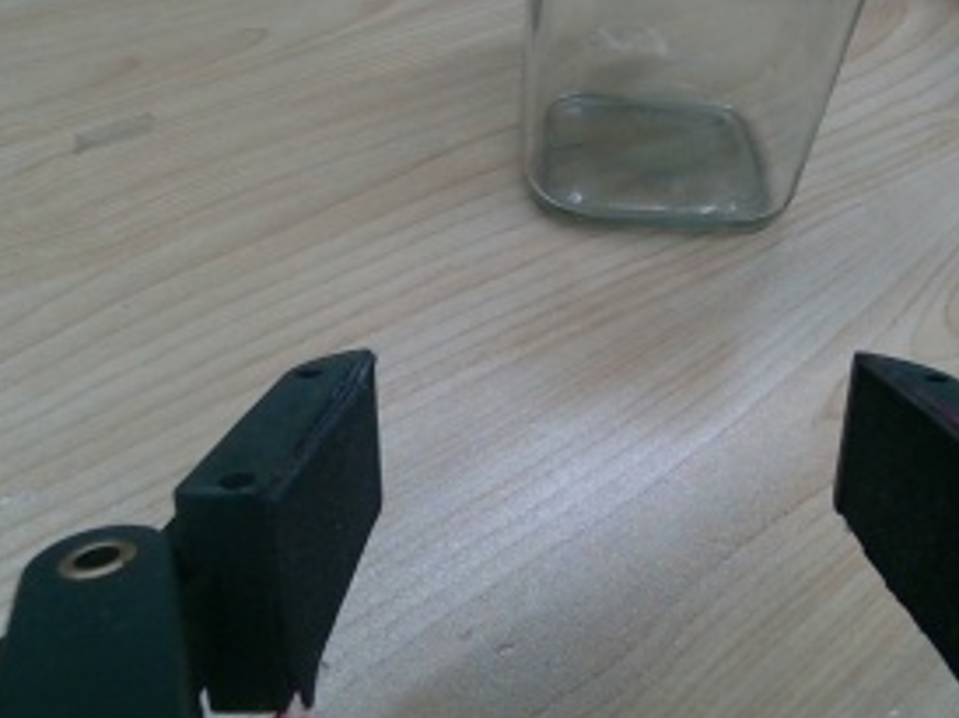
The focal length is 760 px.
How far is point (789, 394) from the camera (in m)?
0.164
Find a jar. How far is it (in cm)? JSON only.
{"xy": [691, 33], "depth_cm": 16.4}
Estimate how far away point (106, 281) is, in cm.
17.4
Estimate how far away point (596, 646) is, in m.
0.125
